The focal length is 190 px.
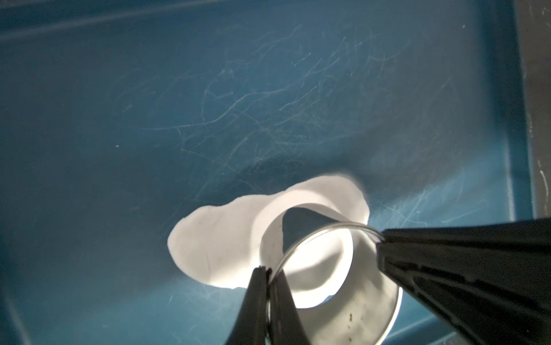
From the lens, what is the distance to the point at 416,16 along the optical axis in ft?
0.455

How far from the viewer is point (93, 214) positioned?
0.112m

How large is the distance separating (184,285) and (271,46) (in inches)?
6.05

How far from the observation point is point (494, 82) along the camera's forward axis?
15.4 cm

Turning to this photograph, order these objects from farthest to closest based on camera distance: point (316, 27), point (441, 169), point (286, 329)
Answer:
point (441, 169)
point (316, 27)
point (286, 329)

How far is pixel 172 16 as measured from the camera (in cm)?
11.2

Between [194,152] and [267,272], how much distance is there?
0.252 ft

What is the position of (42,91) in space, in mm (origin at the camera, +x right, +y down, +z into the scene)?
(-123, -39, 104)

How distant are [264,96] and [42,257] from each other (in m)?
0.156

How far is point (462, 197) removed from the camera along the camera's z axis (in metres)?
0.156

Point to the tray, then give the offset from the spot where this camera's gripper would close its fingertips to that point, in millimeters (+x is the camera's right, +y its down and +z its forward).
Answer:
(268,90), offset (-1, -97, 29)

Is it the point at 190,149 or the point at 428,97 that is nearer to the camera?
the point at 190,149

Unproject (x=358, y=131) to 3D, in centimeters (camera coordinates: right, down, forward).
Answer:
(6.3, -2.4, 13.6)

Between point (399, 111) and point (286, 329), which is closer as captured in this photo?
point (286, 329)

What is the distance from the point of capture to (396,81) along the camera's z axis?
0.455 feet

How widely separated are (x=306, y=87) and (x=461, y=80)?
126mm

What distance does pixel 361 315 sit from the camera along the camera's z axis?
11.1cm

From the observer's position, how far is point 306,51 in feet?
0.415
